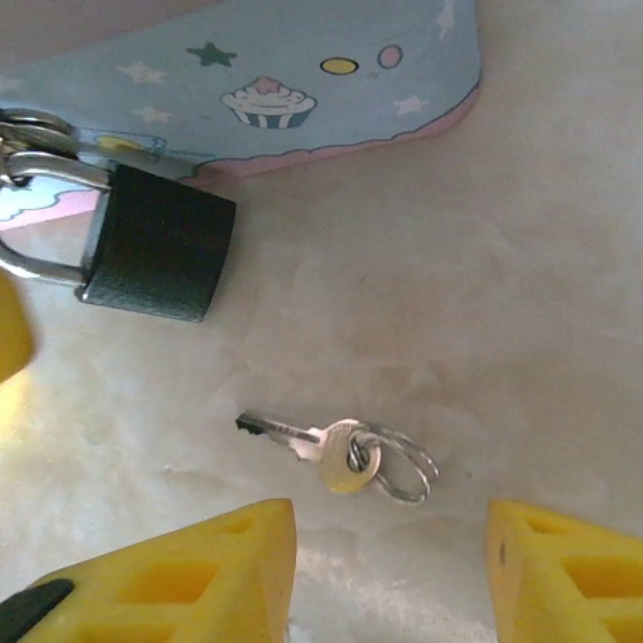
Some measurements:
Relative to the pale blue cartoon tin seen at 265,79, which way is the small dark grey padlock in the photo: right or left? Left.
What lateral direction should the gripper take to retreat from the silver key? Right.
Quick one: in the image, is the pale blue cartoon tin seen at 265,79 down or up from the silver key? Up.
